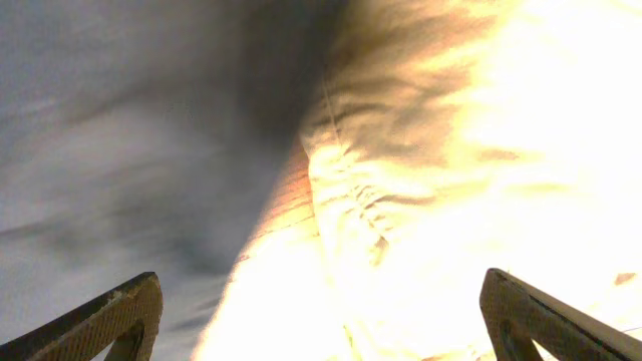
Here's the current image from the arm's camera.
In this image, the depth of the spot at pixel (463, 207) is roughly 16.9 centimetres.
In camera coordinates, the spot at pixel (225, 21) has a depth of 19.3 centimetres.
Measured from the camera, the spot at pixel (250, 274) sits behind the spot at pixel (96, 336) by 14.8 centimetres.
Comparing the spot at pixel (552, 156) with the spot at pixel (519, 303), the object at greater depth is the spot at pixel (552, 156).
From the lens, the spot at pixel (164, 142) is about 20.1 centimetres away.
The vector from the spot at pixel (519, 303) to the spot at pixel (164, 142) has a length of 19.6 centimetres.
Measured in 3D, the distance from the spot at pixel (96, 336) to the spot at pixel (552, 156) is 20.1 centimetres.
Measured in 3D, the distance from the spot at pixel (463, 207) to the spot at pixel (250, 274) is 13.9 centimetres.
